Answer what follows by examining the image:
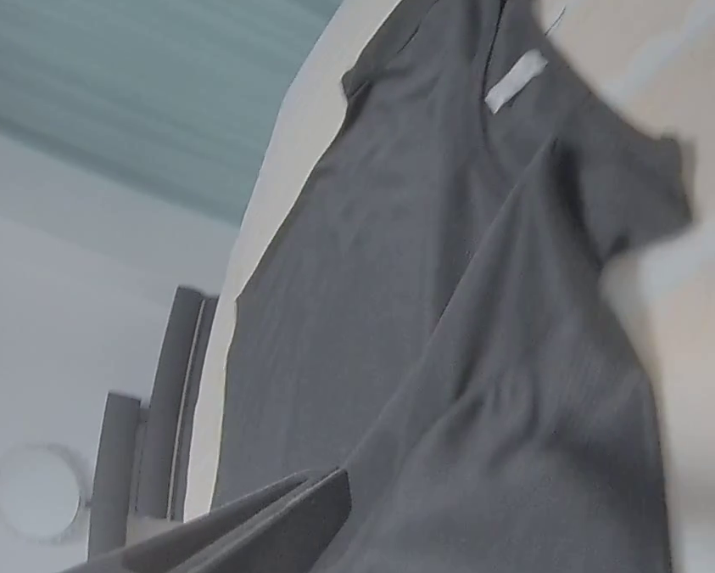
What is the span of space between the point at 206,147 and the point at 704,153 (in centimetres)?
240.7

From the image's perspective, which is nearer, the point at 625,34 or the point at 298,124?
the point at 625,34

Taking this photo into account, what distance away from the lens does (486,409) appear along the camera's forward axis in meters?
0.150

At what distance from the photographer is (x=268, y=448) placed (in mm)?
412

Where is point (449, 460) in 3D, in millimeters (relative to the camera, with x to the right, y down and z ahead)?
(31, 66, 159)

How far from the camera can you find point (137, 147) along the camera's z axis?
2257 millimetres

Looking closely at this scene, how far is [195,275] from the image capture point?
2.598 meters

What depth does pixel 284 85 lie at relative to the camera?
1885mm

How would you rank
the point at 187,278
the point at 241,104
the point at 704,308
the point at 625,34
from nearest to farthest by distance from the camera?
1. the point at 704,308
2. the point at 625,34
3. the point at 241,104
4. the point at 187,278

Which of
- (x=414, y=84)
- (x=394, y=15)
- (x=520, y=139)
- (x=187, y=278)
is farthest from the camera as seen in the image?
(x=187, y=278)

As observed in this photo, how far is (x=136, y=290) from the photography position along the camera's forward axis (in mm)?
2442

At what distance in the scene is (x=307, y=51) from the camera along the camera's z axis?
67.67 inches

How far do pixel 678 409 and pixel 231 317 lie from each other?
827mm

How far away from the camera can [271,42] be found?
1.701 metres

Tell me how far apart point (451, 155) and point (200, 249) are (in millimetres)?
2617

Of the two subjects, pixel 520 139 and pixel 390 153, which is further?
pixel 390 153

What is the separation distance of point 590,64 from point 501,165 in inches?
2.36

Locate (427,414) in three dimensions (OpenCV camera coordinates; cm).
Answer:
(2.6, 5.2, 17.8)

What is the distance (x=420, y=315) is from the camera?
21.6 centimetres

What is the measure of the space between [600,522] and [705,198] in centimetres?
9.5

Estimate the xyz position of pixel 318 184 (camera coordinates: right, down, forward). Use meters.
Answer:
(-0.045, -0.107, 0.484)

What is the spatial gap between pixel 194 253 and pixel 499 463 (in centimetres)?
269.4

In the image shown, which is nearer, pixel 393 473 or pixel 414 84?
pixel 393 473
